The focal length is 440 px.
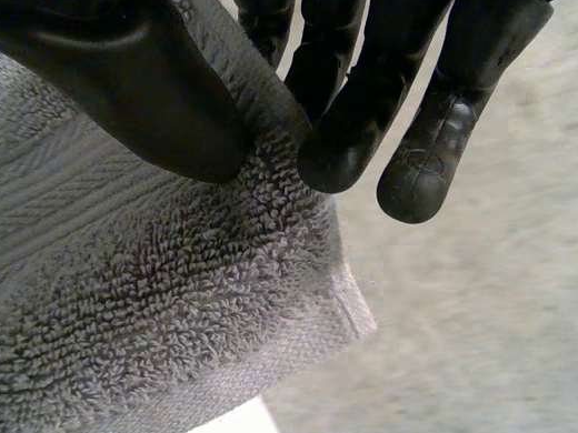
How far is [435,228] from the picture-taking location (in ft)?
2.11

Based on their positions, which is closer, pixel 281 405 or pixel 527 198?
pixel 527 198

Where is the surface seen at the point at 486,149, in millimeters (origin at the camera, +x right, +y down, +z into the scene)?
(273, -93, 616)

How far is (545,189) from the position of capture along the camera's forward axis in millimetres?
602

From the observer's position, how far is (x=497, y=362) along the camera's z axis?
0.64 metres

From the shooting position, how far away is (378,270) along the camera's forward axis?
2.185ft

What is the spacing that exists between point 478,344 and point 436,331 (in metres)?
0.06

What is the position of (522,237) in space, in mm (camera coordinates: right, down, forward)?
(323, 29, 614)

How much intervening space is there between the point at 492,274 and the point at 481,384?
16.4cm

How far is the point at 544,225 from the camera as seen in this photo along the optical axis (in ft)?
1.99

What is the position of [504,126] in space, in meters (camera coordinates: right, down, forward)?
(0.293, -0.124, 0.608)

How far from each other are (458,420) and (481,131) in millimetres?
425

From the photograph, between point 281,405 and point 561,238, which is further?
point 281,405

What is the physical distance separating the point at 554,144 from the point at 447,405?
15.84 inches

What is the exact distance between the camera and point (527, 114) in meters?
0.60

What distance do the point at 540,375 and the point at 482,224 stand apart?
22.9cm

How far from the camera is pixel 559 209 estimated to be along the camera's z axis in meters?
0.60

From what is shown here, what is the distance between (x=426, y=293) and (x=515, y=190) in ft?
0.62

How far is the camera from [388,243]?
659 millimetres

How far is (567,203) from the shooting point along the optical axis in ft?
1.96
